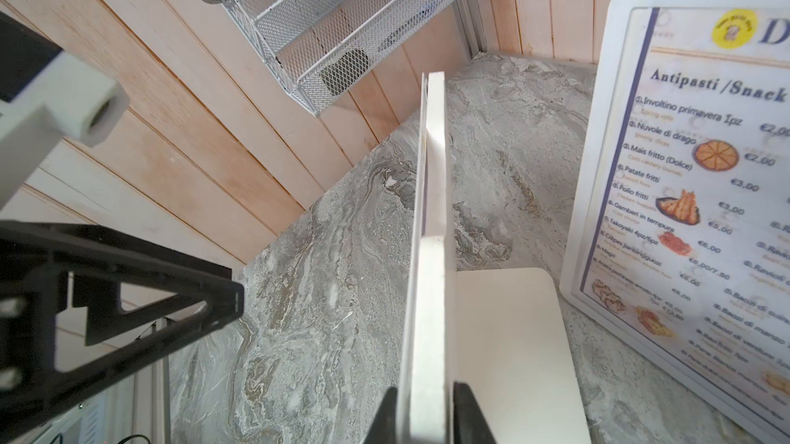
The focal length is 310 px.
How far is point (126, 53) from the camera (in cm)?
37.2
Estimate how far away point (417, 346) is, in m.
0.083
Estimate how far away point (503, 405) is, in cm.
25.7
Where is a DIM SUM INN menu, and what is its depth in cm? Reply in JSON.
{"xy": [742, 260], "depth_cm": 15.6}
